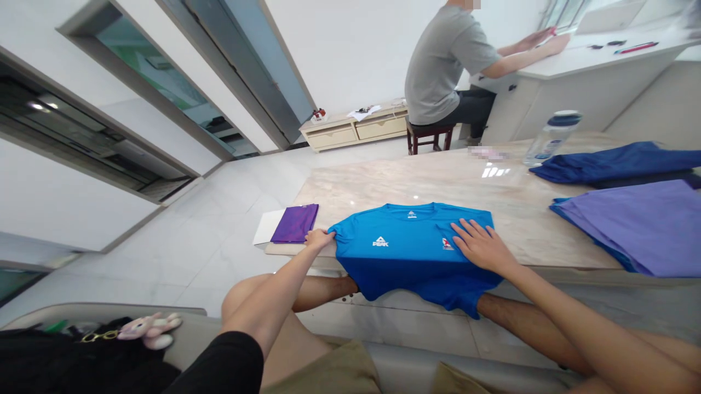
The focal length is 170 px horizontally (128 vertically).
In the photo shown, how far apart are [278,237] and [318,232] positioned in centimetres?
22.7

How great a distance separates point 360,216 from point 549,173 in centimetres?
67.6

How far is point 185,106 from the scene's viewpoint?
529.6cm

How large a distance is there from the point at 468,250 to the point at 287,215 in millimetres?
689

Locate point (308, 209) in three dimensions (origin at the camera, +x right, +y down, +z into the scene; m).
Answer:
(-0.178, 0.071, 0.778)

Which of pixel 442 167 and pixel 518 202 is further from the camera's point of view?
pixel 442 167

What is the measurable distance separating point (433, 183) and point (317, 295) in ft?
2.257

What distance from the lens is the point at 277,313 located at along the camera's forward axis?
0.282 m

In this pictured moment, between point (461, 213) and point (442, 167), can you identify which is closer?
point (461, 213)

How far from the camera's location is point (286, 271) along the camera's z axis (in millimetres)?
364

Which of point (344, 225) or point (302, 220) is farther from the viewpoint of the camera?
point (302, 220)

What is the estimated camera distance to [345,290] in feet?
2.045

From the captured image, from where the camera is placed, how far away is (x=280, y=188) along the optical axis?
1925mm

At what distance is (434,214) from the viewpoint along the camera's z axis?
0.582m

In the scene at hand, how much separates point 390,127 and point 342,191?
1.465 metres

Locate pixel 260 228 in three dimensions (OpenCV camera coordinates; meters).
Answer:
(-0.632, 0.301, 1.243)

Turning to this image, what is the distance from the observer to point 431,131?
1192 millimetres

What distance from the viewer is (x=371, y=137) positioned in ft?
6.600

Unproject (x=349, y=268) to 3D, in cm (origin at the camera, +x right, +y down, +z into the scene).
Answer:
(0.7, 32.5, 59.1)

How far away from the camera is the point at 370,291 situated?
0.681 m

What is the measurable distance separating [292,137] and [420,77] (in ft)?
8.407
